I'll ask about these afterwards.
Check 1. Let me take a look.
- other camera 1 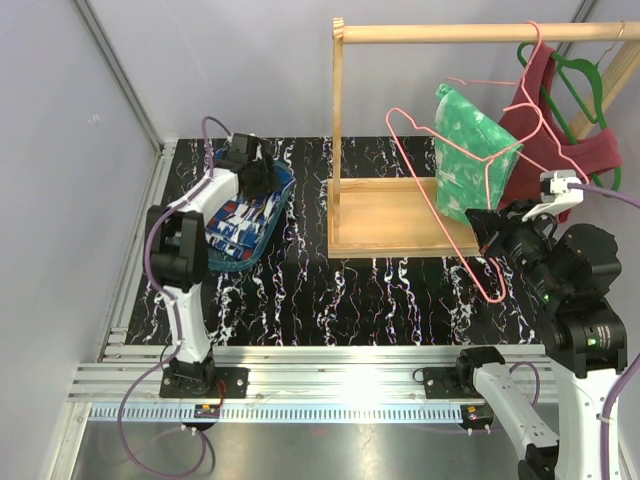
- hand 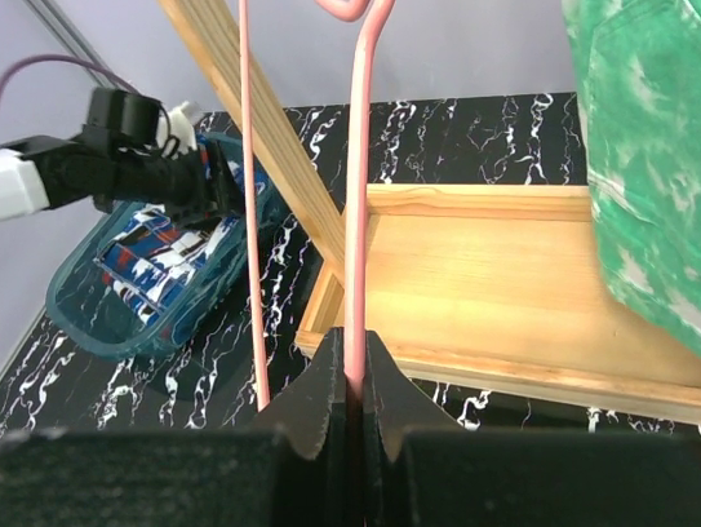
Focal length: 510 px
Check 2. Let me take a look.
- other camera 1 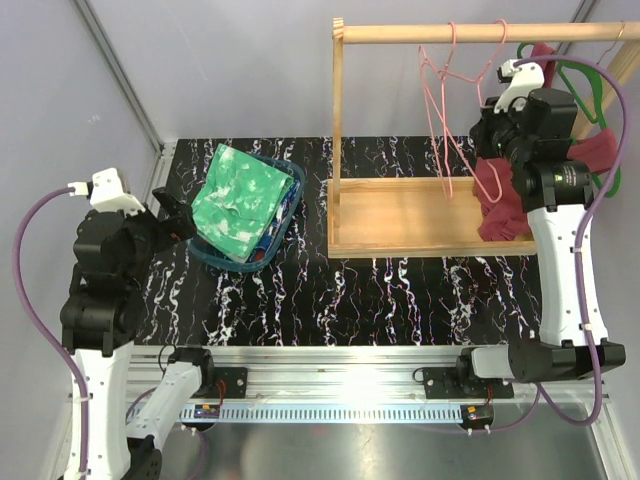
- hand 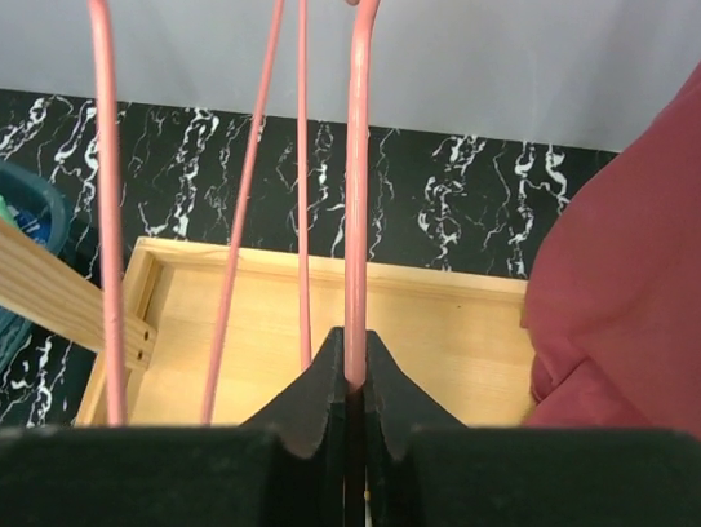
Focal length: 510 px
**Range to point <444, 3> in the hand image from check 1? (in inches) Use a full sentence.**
Point <444, 3> in the hand image from check 1 sits 26.3 in from the camera.

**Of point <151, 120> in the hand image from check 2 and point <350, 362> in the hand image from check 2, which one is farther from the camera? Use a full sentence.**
From the camera's viewpoint, the farther of point <350, 362> in the hand image from check 2 and point <151, 120> in the hand image from check 2 is point <151, 120> in the hand image from check 2.

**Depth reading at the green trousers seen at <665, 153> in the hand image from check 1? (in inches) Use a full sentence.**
In camera coordinates, the green trousers seen at <665, 153> in the hand image from check 1 has a depth of 12.0 in.

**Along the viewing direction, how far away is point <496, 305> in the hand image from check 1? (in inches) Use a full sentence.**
The distance between the lens and point <496, 305> in the hand image from check 1 is 22.4 in.

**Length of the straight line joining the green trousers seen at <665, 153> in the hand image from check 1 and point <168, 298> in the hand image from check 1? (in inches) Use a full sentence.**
The distance from the green trousers seen at <665, 153> in the hand image from check 1 to point <168, 298> in the hand image from check 1 is 23.6 in.

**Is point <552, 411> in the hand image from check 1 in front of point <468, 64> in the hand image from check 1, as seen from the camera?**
yes

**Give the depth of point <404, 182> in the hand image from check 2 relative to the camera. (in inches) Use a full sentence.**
Relative to the camera, point <404, 182> in the hand image from check 2 sits at a depth of 25.4 in.

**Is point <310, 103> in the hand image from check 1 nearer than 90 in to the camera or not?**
yes

